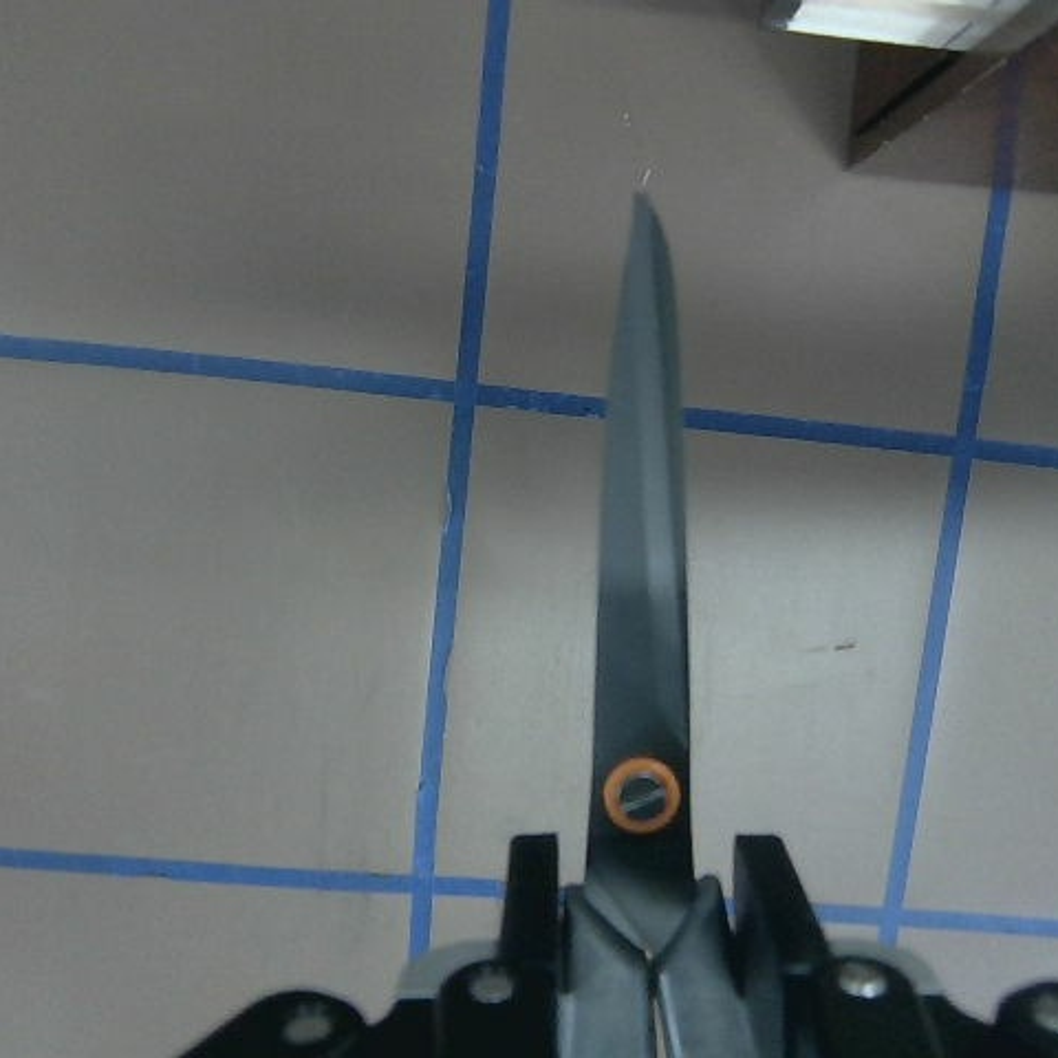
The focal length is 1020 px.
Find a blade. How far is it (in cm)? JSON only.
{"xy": [635, 871], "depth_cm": 14.6}
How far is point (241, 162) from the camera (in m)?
0.452
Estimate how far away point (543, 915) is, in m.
0.132
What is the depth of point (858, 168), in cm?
46.9
